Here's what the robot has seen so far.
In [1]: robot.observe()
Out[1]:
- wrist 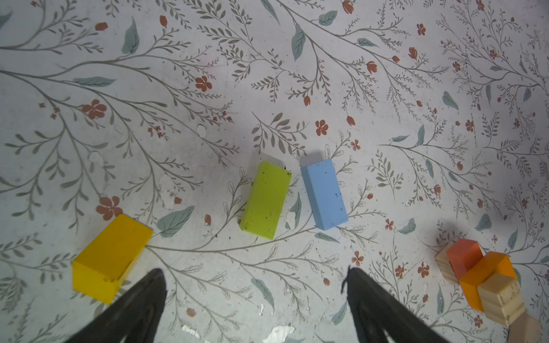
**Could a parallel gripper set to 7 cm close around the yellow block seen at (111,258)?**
yes

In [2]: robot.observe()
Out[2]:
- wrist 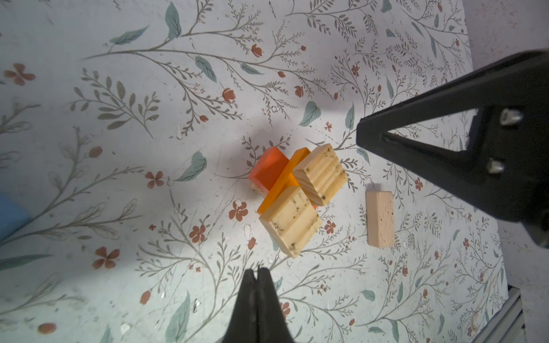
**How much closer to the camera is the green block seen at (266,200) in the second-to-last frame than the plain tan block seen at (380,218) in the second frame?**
4.9 cm

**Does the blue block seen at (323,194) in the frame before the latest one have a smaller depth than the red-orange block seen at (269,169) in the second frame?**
no

